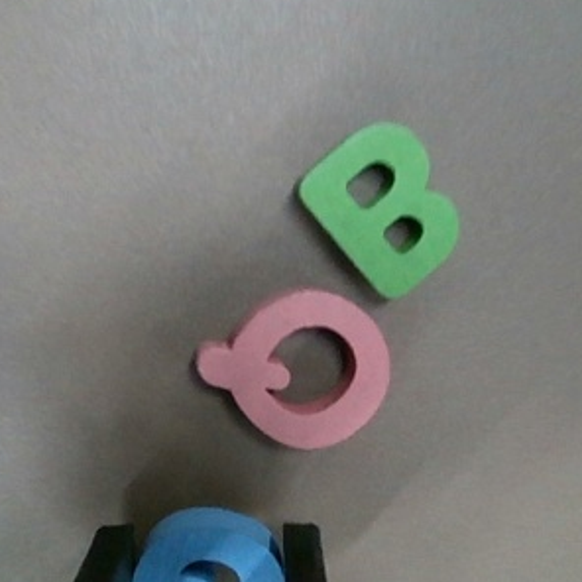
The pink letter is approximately 1.2 inches in width.
